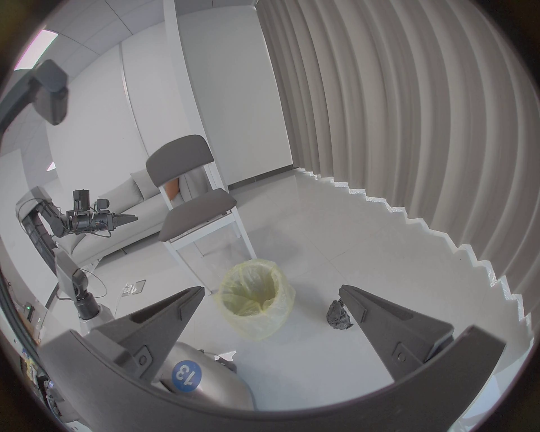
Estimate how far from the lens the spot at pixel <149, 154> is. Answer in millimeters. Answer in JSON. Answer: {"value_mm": 1597}
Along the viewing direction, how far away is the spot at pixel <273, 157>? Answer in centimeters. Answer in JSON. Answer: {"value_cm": 218.6}
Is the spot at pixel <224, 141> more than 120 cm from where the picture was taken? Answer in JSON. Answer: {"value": true}
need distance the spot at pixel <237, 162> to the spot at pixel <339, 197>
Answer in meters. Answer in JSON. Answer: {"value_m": 1.508}
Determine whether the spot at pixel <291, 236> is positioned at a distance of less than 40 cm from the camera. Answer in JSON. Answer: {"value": false}
